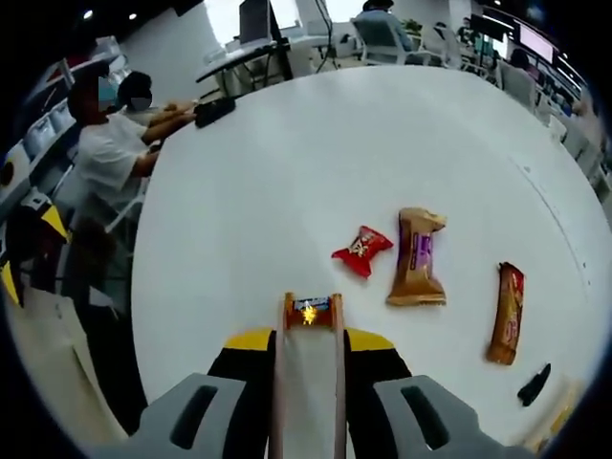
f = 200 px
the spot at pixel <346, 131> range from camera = 236 mm
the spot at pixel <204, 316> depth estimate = 150 mm
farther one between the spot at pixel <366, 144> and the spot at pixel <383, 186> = the spot at pixel <366, 144>
